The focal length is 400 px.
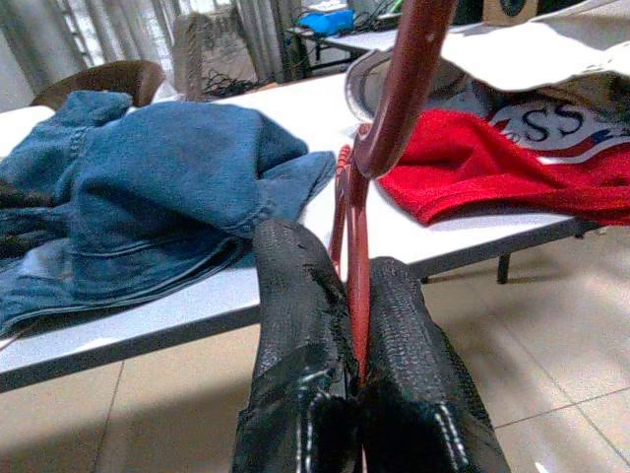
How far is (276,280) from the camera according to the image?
72mm

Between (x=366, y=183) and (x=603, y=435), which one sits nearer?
(x=366, y=183)

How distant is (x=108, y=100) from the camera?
35.6cm

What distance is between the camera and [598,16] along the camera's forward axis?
14.51 inches

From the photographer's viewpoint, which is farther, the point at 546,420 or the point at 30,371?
the point at 546,420

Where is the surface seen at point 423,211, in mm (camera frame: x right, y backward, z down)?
(82, -299, -16)

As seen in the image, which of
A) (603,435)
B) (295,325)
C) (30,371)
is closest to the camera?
(295,325)

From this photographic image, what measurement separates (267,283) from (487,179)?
280mm

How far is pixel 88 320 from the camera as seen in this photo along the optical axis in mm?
263

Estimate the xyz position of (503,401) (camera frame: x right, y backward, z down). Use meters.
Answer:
(0.433, -0.909, 0.391)

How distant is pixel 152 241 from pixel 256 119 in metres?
0.128

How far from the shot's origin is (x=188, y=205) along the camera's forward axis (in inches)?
9.90

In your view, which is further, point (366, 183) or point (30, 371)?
point (30, 371)

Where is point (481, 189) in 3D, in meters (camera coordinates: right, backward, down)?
(0.124, -0.294, -0.031)

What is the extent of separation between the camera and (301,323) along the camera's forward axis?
2.42 inches

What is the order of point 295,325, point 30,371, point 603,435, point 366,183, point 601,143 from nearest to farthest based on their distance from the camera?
point 295,325
point 366,183
point 30,371
point 601,143
point 603,435

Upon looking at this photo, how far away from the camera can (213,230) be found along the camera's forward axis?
11.16 inches

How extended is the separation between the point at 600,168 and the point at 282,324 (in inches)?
12.49

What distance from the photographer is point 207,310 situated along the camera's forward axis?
0.843 ft

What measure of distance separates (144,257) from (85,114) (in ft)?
0.537

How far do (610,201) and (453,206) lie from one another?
0.101 meters

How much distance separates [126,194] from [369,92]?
334 millimetres

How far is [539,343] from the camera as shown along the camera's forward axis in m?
1.030
